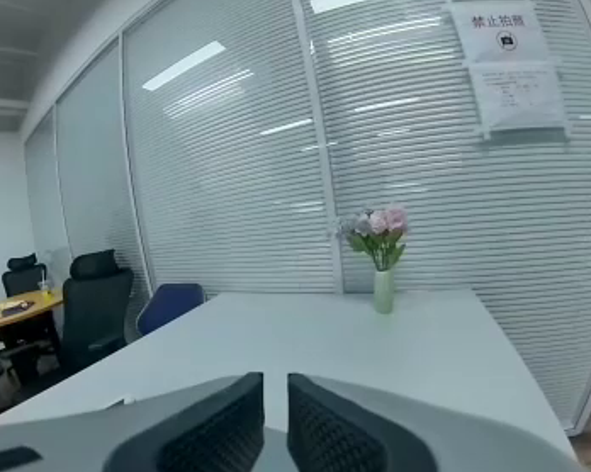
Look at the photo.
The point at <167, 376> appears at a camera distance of 49.5 cm.
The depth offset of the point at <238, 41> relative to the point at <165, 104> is -18.0 cm.
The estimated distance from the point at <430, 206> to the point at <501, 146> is 30.6 cm.
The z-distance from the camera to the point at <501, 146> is 68.6 cm.
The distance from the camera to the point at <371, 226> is 66.2 cm.
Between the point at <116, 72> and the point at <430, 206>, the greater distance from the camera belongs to the point at <116, 72>.
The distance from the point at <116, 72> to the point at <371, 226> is 173.9 cm.
